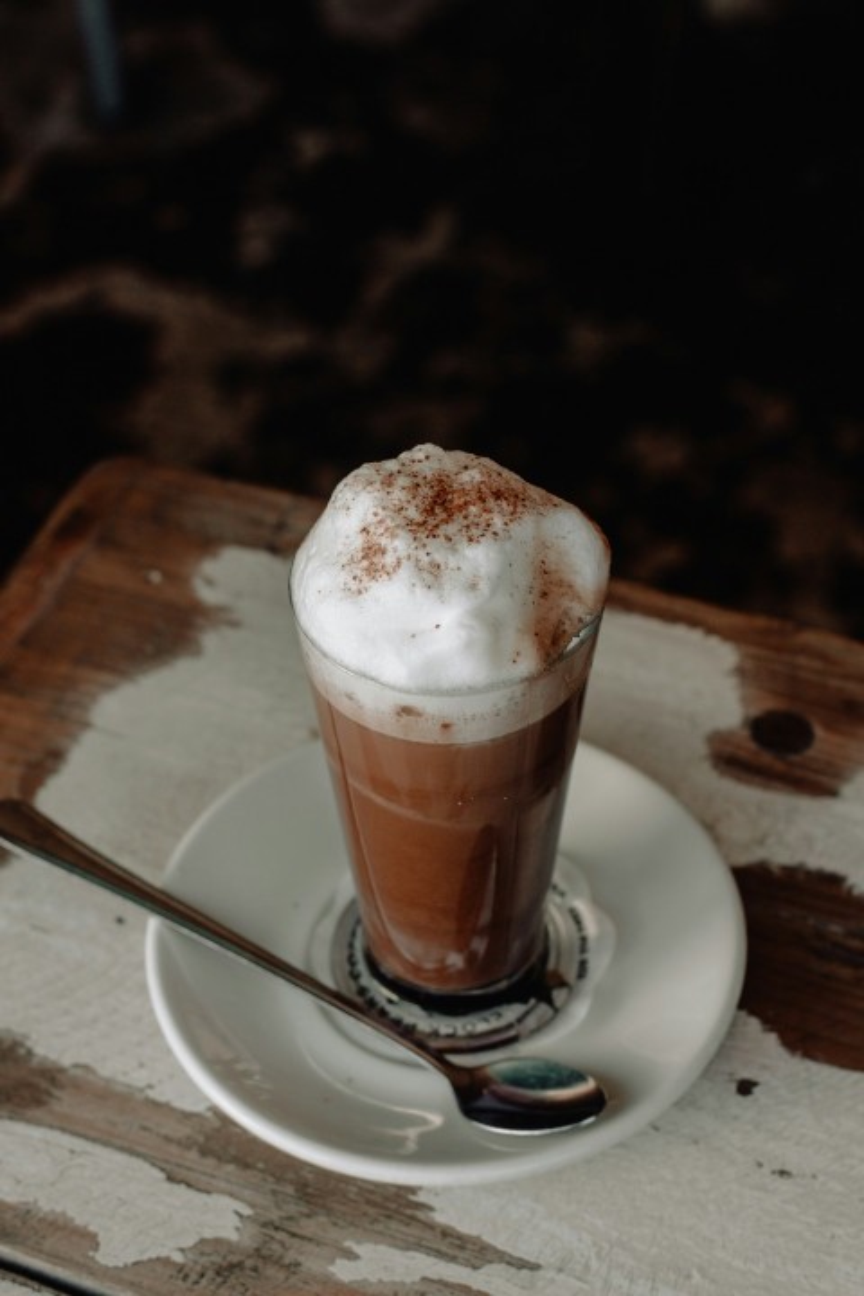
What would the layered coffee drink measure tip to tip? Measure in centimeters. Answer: 13.0
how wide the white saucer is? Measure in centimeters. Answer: 15.4
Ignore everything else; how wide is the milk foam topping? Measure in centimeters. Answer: 7.2
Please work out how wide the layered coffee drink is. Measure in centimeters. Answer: 6.1
